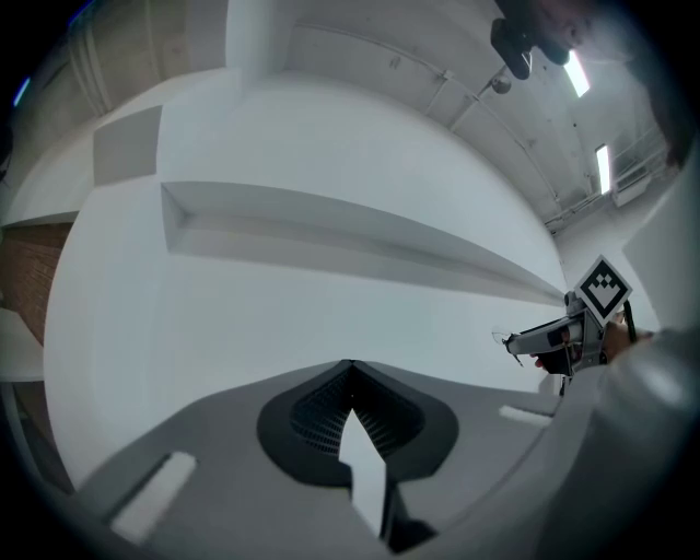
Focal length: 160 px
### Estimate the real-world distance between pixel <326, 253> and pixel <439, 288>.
approx. 45.1 cm

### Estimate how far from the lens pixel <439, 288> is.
approx. 60.4 cm

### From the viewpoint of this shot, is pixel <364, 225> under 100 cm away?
yes

